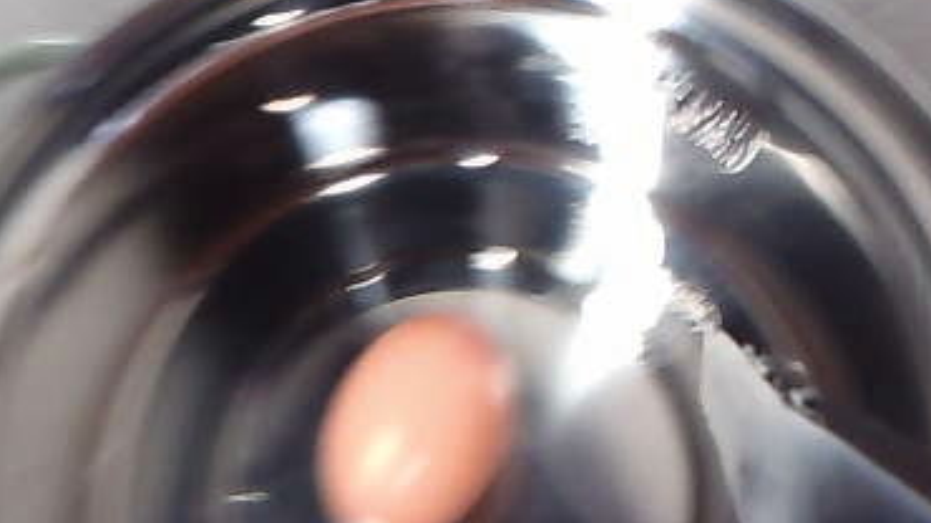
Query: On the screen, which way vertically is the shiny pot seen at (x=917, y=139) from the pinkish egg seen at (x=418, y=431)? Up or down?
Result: Up.
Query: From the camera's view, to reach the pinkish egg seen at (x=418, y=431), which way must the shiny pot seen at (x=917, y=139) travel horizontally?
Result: Left.
